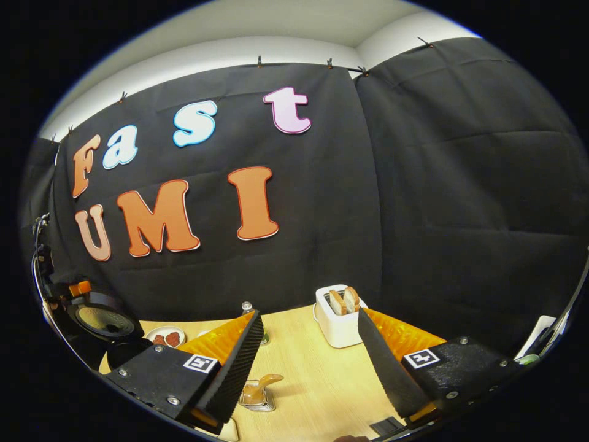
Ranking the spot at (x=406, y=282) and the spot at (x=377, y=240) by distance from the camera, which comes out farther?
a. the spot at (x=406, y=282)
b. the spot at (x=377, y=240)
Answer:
b
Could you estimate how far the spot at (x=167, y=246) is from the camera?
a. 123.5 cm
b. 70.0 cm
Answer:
b
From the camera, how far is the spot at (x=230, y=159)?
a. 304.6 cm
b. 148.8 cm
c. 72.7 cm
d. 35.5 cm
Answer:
c
